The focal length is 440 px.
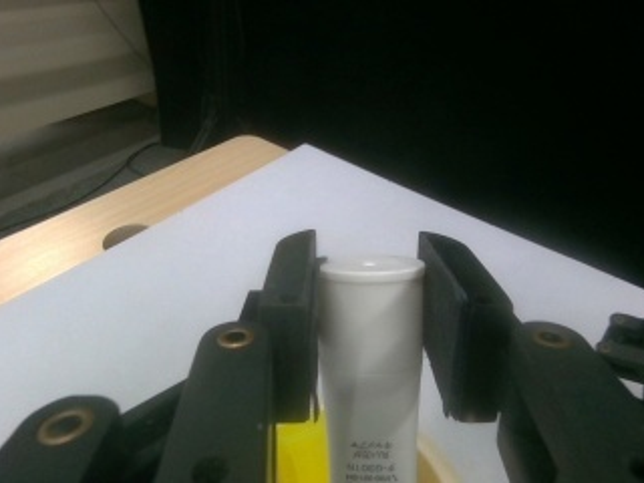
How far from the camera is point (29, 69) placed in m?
1.296

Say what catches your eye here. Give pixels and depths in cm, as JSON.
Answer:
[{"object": "upright white tube", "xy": [369, 353], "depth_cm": 9.2}]

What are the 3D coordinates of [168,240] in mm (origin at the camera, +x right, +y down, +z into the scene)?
(-140, -1, 397)

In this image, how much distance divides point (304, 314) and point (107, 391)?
25.6cm

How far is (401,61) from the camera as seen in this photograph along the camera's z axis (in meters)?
0.840

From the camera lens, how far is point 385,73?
87.7cm

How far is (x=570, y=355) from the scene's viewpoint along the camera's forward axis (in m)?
0.066

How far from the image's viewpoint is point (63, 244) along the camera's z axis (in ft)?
1.338

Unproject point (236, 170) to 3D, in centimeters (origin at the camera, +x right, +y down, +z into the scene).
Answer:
(-10.5, -8.8, 53.7)

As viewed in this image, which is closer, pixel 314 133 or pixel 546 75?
pixel 546 75

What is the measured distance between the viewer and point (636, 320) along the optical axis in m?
0.249

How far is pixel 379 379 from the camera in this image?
0.094 meters

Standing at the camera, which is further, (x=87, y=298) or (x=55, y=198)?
(x=55, y=198)

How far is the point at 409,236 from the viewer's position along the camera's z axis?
43.6 cm

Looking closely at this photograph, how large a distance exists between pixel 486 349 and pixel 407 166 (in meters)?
0.877

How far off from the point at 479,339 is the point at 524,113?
0.752 m

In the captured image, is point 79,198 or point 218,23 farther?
point 79,198

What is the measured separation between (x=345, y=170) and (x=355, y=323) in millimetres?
443
